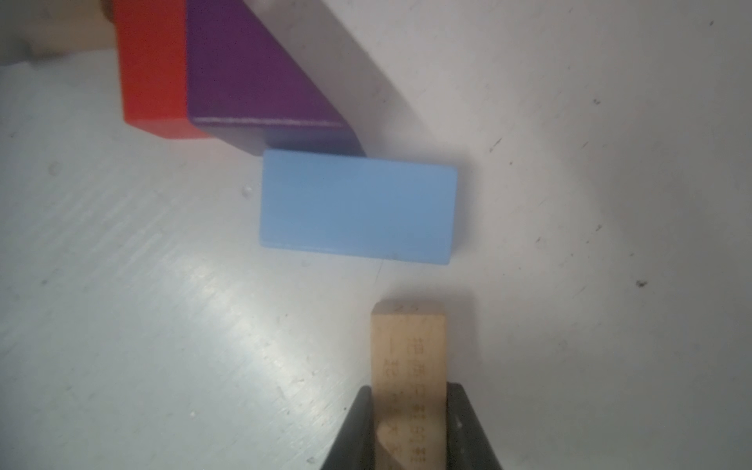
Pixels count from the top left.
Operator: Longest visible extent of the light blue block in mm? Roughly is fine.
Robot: Approximately 57 millimetres
